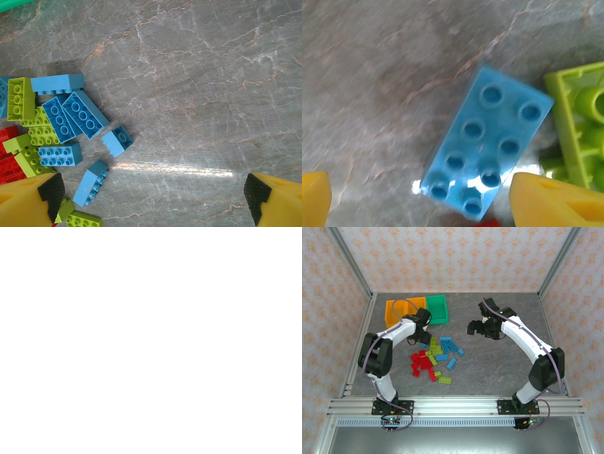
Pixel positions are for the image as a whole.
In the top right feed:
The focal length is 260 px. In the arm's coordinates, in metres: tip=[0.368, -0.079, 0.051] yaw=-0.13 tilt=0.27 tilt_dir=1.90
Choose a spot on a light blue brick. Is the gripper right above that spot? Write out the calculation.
Light blue brick: pixel (489, 139)
Where the gripper would land: (429, 138)
Gap right in the image: about 0.026 m
Gap up in the image: about 0.009 m
Image right, in the arm's axes = (cos(yaw), sin(yaw)) = (cos(-0.13), sin(-0.13)) = (0.992, -0.130)
Image up, in the arm's axes = (-sin(yaw), cos(yaw)) = (0.130, 0.992)
Move = gap right * image right + gap up * image up = 0.026 * (0.992, -0.130) + 0.009 * (0.130, 0.992) = (0.027, 0.006) m
Target = tip + move = (0.368, -0.079) + (0.027, 0.006) = (0.395, -0.073) m
Length of the move = sqrt(0.027^2 + 0.006^2) = 0.028 m
Lined up (within 0.02 m)? 0.028 >= 0.02, so no
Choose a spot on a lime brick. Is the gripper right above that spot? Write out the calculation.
Lime brick: pixel (598, 126)
Where the gripper would land: (429, 138)
Gap right in the image: about 0.069 m
Gap up in the image: about 0.015 m
Image right, in the arm's axes = (cos(yaw), sin(yaw)) = (cos(-0.13), sin(-0.13)) = (0.992, -0.130)
Image up, in the arm's axes = (-sin(yaw), cos(yaw)) = (0.130, 0.992)
Move = gap right * image right + gap up * image up = 0.069 * (0.992, -0.130) + 0.015 * (0.130, 0.992) = (0.070, 0.006) m
Target = tip + move = (0.368, -0.079) + (0.070, 0.006) = (0.438, -0.073) m
Length of the move = sqrt(0.070^2 + 0.006^2) = 0.070 m
Lined up (within 0.02 m)? 0.070 >= 0.02, so no
